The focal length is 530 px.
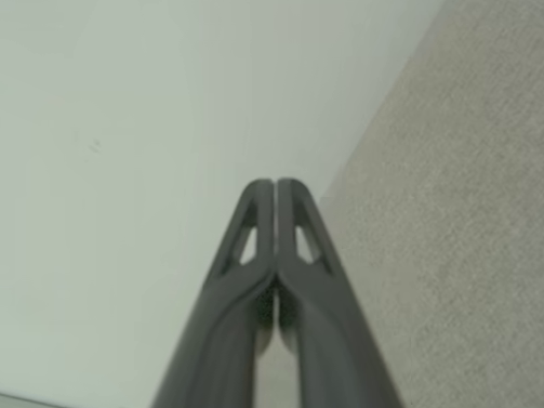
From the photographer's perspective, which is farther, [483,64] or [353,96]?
[353,96]

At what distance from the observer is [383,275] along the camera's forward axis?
1.085 ft

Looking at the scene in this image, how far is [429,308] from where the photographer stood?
0.276 meters

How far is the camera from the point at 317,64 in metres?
0.630

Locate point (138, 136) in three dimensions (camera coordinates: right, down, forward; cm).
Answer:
(-17.8, -9.1, 70.0)

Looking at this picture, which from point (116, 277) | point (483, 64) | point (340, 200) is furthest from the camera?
point (116, 277)

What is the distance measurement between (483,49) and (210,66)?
15.52 inches

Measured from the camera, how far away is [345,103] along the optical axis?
66.1 centimetres

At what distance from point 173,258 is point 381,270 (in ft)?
1.806

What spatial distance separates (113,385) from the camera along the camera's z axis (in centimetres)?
105.7

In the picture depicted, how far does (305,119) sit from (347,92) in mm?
64

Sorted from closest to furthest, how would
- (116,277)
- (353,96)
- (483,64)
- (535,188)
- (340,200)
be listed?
(535,188)
(483,64)
(340,200)
(353,96)
(116,277)

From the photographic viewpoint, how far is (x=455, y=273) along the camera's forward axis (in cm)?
26.4

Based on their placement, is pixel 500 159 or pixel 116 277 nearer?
pixel 500 159

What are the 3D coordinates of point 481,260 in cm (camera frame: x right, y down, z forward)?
(9.8, 2.6, 25.0)

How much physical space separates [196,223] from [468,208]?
1.852ft

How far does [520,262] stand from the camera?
226 mm

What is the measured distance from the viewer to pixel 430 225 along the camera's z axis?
0.971 feet

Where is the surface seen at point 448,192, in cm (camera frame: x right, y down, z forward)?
(9.7, -0.7, 29.1)

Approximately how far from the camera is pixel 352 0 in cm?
58.1

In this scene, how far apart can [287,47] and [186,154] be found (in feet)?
0.671

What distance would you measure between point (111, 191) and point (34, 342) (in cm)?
40.6
